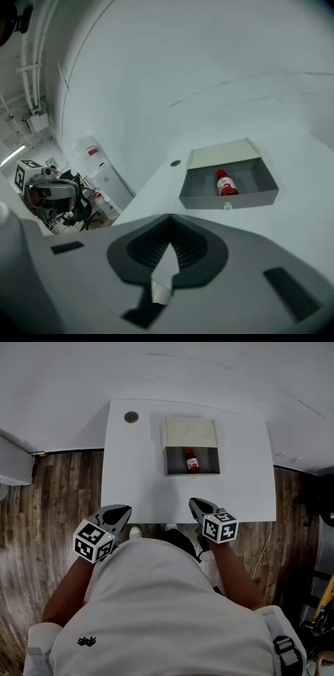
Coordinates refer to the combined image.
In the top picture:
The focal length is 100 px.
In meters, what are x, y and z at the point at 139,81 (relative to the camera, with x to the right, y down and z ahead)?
(-0.170, -0.512, 0.470)

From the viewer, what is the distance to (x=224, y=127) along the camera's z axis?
0.426m

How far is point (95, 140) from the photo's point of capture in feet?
3.464

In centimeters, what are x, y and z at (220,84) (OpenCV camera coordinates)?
(23.2, -36.7, 32.6)

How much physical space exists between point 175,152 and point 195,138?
17.8 cm

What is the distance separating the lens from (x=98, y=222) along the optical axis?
4.991 feet

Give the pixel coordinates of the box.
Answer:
[230, 198]

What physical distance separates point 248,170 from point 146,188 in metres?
0.428

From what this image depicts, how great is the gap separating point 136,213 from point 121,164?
2.788 feet

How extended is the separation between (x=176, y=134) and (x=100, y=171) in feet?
3.338

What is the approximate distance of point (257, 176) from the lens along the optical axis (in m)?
0.233

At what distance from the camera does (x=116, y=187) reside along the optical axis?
1.208m

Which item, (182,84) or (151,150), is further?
(151,150)

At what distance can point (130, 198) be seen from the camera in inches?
54.31

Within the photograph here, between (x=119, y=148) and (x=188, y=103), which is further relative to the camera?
(x=119, y=148)

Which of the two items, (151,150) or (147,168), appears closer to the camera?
(151,150)

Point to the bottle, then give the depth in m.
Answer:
[224,183], 0.232 m

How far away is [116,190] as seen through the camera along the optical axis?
1.204 meters

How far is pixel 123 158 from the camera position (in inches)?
38.63
